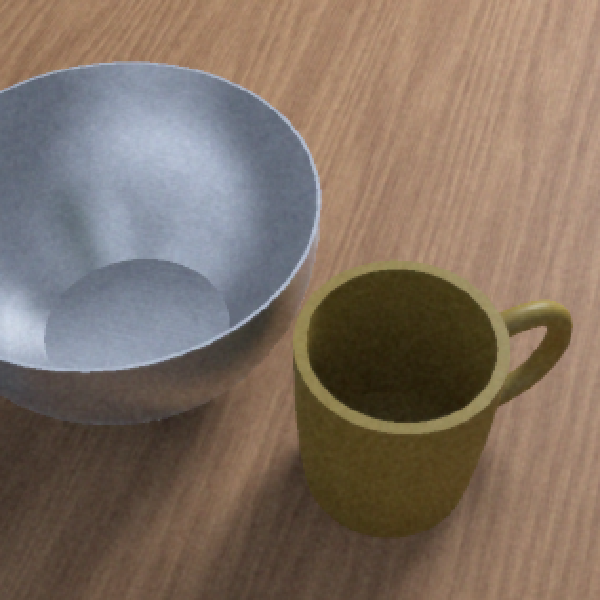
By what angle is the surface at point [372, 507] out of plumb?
3 degrees
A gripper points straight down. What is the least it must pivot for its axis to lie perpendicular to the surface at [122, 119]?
78 degrees
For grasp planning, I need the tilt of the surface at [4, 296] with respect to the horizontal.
49 degrees
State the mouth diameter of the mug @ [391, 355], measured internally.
2.6 inches
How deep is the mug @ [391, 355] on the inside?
3.0 inches
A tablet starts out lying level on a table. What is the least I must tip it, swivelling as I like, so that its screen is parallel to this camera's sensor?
39 degrees
